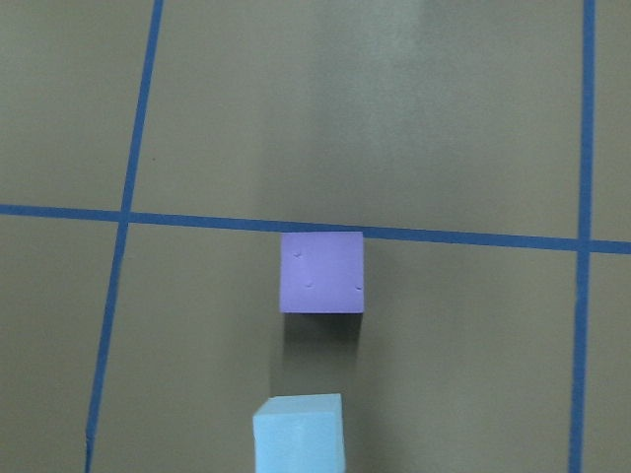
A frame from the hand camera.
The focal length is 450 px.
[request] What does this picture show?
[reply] A purple block and a light blue block sit on a grey-brown surface marked with crossing dark blue lines.
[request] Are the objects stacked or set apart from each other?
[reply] Set apart
[request] Work out whether the purple block near 321,270 or the spot at pixel 86,43 is the more distant one. Reply in plain English.
[reply] Probably the spot at pixel 86,43.
[request] Need depth of the spot at pixel 191,138 from the camera. Reply in plain English.
[reply] The camera is 43.5 cm from the spot at pixel 191,138.
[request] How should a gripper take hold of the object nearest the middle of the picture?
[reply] Grip two opposite sides
[request] If I drew a straight line from the spot at pixel 579,104 to the purple block near 321,270, how long would it be? Reply in plain English.
[reply] approx 28.0 cm
